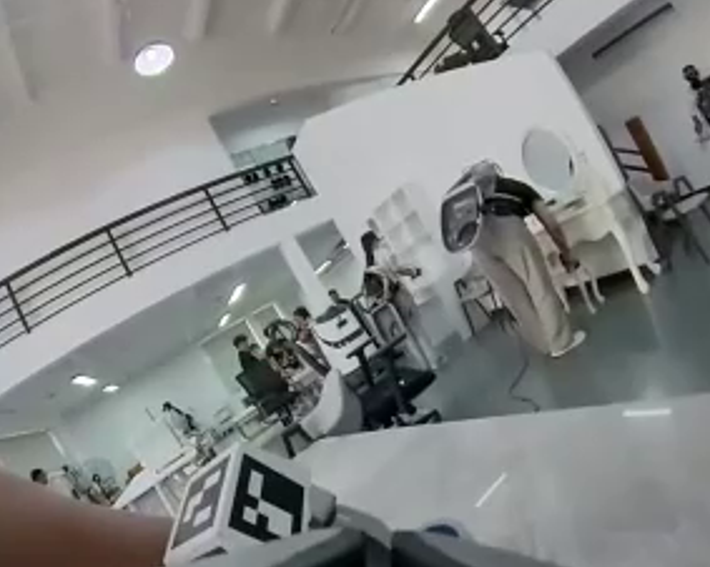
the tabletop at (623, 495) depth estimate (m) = 0.3
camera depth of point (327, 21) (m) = 7.2
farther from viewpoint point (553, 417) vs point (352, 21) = point (352, 21)
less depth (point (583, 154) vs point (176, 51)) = point (583, 154)
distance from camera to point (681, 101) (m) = 3.5
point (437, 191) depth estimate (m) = 4.3
